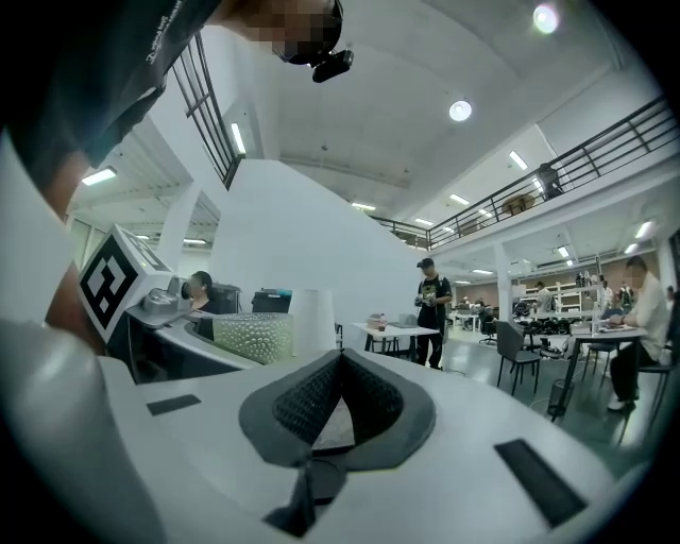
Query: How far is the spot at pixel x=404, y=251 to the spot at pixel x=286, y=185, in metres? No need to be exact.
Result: 2.58 metres
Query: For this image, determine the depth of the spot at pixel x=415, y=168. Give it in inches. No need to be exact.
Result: 199 inches
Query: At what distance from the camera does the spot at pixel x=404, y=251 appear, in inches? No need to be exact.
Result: 122 inches
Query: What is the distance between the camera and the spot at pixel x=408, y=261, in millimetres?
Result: 3090 millimetres
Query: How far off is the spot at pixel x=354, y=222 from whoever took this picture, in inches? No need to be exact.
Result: 112 inches
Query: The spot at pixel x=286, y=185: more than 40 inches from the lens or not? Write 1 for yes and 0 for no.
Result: 1
